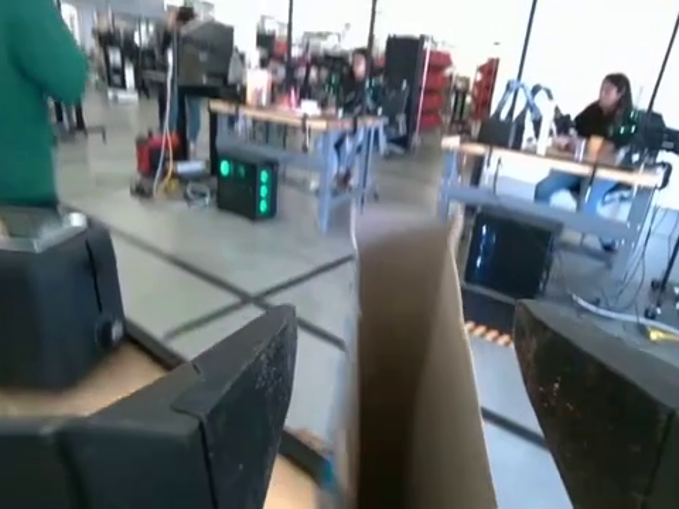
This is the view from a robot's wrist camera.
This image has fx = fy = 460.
Operator: i need the depth for point (457, 161)
Robot: Roughly 3.14 m.
Operator: Find the distance between point (576, 259) and the camera.
Robot: Its depth is about 3.32 m.
Operator: What is the Euclidean distance between point (604, 140) and point (665, 246)?
Robot: Close to 1.24 m.
Operator: how far away is point (665, 246) from the camera in this shot
Robot: 3.14 m, roughly.
Operator: is the camera less than 1.7 m away from point (502, 157)
(Y/N)
Robot: N
Operator: Does the camera see point (604, 140) from a shorter distance than point (70, 201)? (Y/N)
Robot: Y
Operator: the depth at point (562, 283)?
Robot: About 2.98 m.
